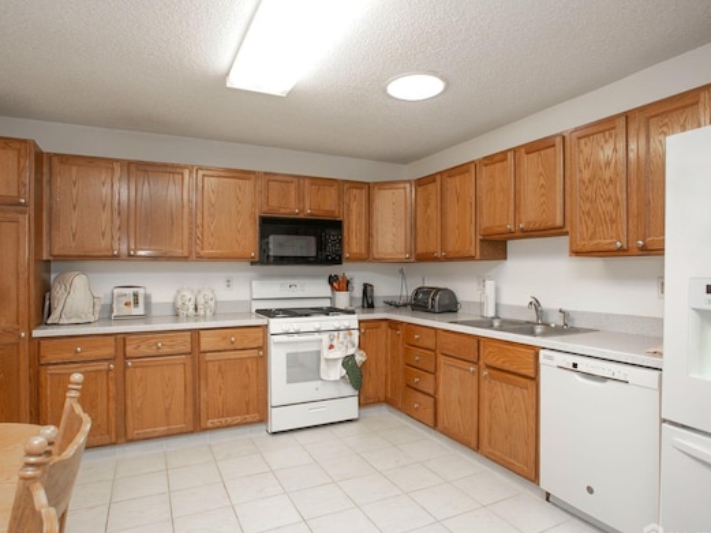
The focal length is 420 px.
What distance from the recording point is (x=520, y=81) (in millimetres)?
2577

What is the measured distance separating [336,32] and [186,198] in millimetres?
1907

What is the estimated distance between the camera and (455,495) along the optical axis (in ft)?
7.86

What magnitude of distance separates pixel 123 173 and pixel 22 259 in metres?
0.91

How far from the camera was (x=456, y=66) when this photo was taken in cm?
238

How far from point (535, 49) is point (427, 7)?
72 centimetres

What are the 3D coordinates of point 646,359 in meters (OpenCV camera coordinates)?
(1.28, 0.41, 1.85)

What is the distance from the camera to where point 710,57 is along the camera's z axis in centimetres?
217

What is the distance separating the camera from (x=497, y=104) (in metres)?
2.93

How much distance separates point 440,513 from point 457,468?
574 mm

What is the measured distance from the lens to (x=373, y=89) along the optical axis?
2.68 meters

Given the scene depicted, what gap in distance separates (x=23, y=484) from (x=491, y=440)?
2.56 meters

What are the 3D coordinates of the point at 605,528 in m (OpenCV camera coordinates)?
(1.23, 1.30, 2.05)

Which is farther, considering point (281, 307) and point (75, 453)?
point (281, 307)

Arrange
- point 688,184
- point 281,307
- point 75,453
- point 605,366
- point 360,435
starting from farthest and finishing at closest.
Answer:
point 281,307
point 360,435
point 605,366
point 688,184
point 75,453

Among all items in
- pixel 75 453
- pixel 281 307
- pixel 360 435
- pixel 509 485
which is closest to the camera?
pixel 75 453

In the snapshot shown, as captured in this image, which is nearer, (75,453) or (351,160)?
(75,453)

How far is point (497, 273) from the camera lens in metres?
3.49

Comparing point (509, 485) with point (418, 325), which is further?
point (418, 325)

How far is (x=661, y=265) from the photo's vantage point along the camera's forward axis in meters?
2.36

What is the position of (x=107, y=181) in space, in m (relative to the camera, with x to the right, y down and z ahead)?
(-1.86, -0.63, 3.10)

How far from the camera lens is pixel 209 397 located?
3.12 m

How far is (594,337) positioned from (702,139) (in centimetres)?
117
